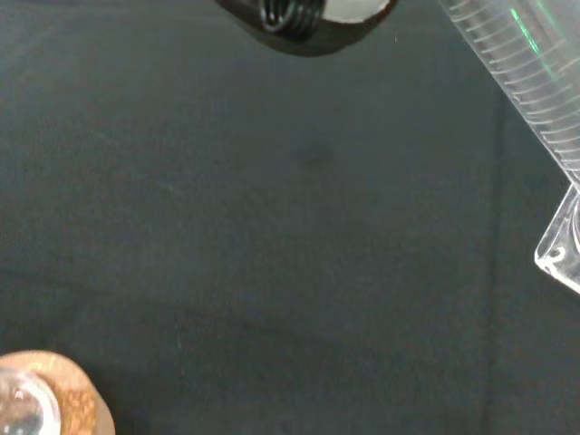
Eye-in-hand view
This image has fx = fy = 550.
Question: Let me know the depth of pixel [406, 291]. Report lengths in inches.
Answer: 12.4 inches

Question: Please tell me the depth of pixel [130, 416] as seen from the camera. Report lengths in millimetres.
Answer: 273 millimetres

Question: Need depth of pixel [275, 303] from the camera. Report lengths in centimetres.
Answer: 31.5 centimetres

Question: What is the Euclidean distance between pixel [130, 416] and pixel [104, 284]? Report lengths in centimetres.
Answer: 9.0 centimetres

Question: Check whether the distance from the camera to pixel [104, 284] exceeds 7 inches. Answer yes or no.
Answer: yes

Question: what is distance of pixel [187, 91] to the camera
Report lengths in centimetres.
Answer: 48.3 centimetres

